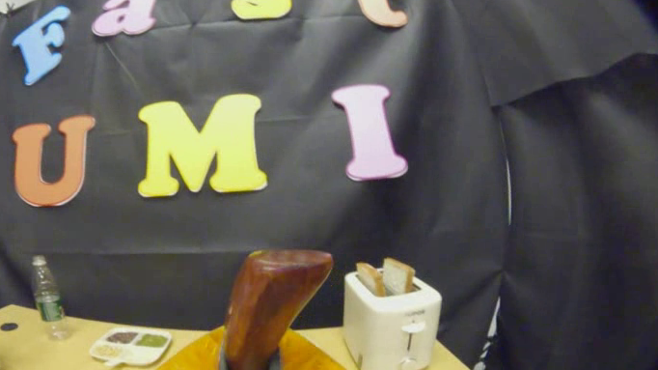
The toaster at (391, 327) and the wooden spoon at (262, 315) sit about 17.2 inches from each other.
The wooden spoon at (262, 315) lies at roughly 3.2 inches from the camera.
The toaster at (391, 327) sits 17.4 inches from the camera.
